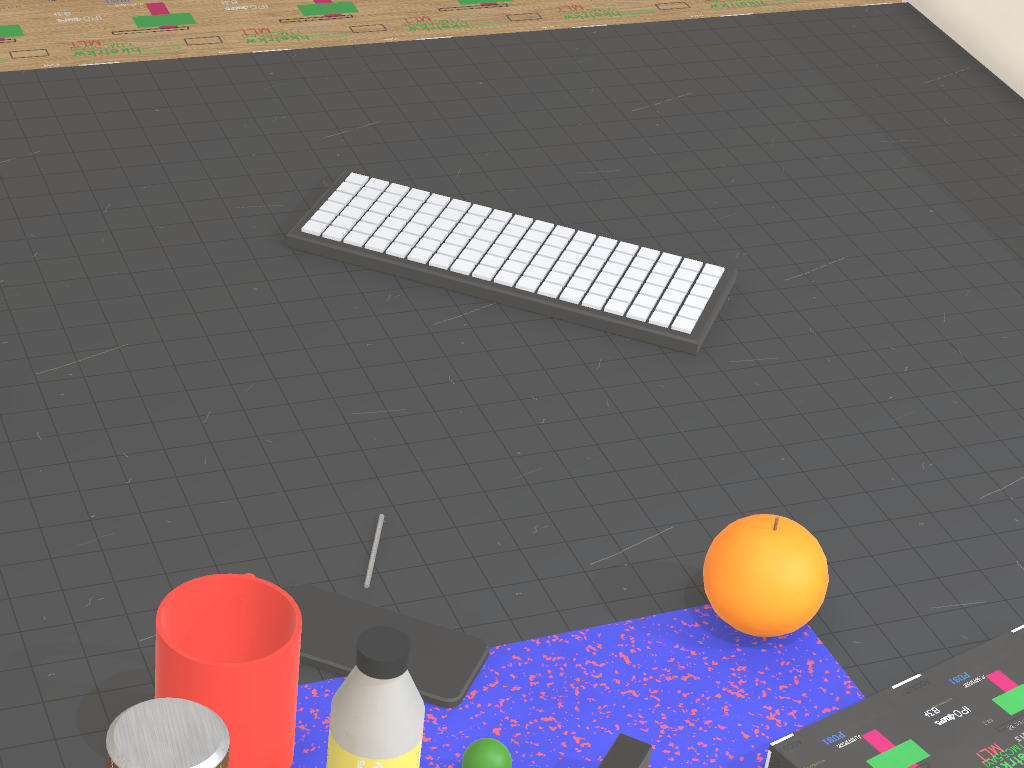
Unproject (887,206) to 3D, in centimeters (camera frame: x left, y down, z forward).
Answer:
(-34.2, -16.2, 207.2)

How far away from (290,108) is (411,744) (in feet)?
3.177

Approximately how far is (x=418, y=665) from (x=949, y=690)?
34.3 centimetres

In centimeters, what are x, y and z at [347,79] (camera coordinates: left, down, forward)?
(15.7, -29.2, 217.7)

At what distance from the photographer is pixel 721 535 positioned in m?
1.523

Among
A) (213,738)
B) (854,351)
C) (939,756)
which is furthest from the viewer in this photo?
(854,351)

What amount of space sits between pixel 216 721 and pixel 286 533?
35.2 cm

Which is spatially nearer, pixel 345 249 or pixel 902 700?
pixel 902 700

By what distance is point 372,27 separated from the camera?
424.2cm

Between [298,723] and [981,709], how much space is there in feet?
1.430

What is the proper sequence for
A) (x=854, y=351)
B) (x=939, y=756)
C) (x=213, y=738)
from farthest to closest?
(x=854, y=351) → (x=939, y=756) → (x=213, y=738)

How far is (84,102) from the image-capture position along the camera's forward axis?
208.3 cm

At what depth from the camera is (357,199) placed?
1949mm

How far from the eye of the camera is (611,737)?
1439 millimetres

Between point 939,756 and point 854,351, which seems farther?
point 854,351

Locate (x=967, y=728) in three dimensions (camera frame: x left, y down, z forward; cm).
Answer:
(-28.9, 21.8, 144.0)

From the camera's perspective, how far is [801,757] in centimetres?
140.2

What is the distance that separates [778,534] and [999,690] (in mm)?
174

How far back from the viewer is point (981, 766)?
141.2 cm

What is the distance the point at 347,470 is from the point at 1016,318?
62.5 centimetres

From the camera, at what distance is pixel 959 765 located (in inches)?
55.54

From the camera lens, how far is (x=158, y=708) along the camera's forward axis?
1.241 m

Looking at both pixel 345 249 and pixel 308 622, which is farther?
pixel 345 249
